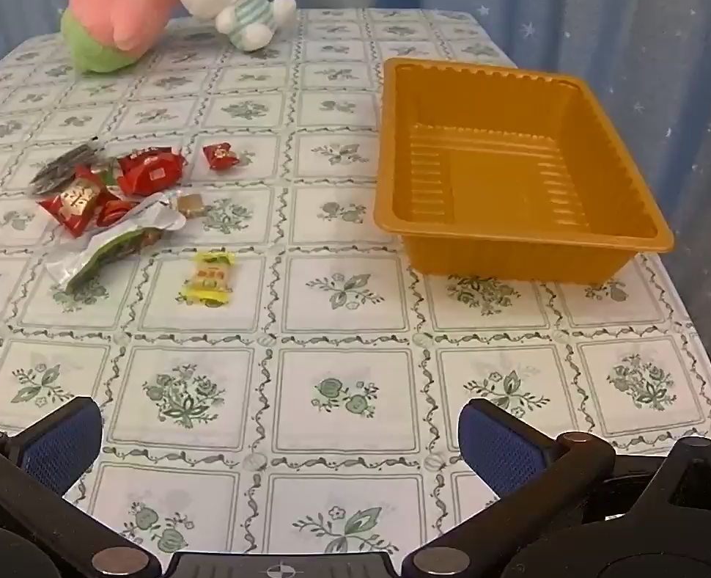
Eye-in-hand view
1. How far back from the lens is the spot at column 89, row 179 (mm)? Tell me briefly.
Its depth is about 430mm.
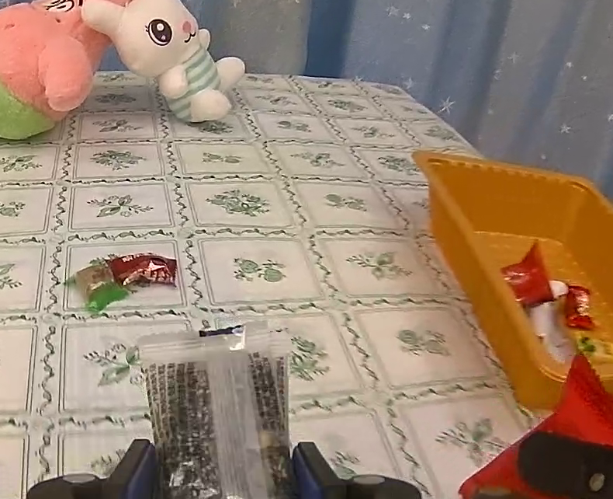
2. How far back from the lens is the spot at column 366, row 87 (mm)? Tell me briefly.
Its depth is about 852mm.
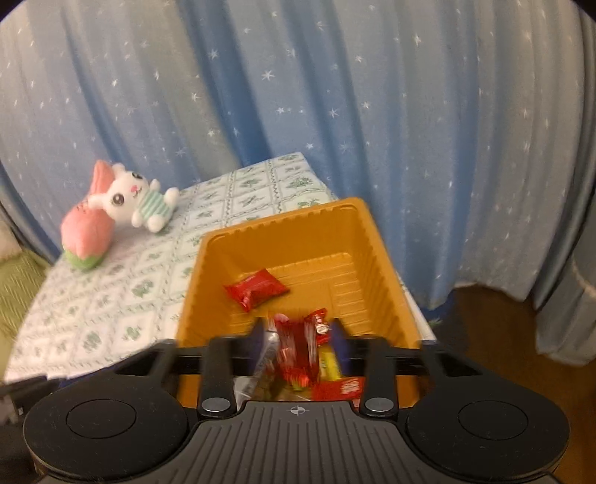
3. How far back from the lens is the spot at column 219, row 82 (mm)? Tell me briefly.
Its depth is about 610mm.
